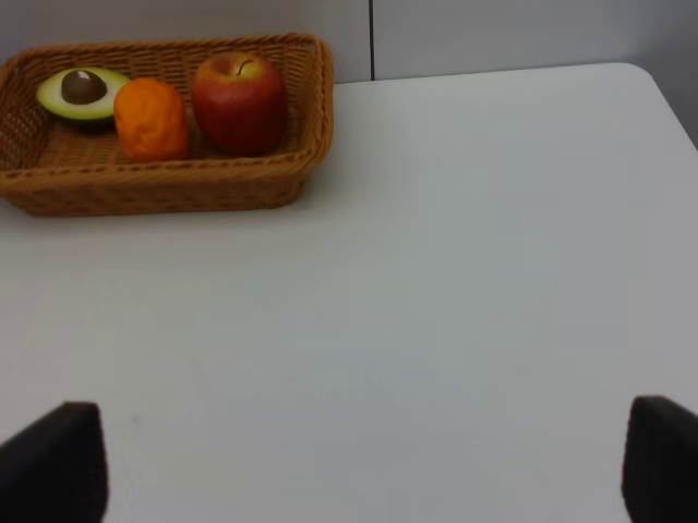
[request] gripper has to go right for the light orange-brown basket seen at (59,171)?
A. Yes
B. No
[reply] B. No
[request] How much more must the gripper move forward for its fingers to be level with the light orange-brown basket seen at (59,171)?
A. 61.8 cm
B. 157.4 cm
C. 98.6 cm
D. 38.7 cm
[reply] D. 38.7 cm
